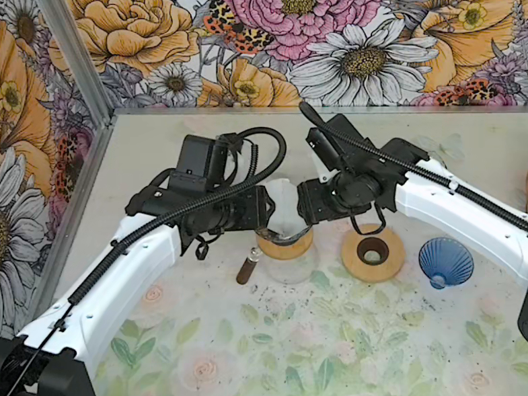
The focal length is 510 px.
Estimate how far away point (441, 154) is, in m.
1.160
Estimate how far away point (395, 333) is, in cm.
89.5
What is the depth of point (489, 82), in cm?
123.0
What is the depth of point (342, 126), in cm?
68.2
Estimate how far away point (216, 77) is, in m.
1.213
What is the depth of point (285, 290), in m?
0.942
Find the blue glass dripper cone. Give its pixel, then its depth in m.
(442, 269), 0.950 m
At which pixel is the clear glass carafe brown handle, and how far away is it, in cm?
(283, 265), 96.6 cm
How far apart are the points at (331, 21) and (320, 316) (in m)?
0.599
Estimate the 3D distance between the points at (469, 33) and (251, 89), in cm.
52.0
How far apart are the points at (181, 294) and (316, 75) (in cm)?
56.9
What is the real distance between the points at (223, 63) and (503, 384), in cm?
86.3
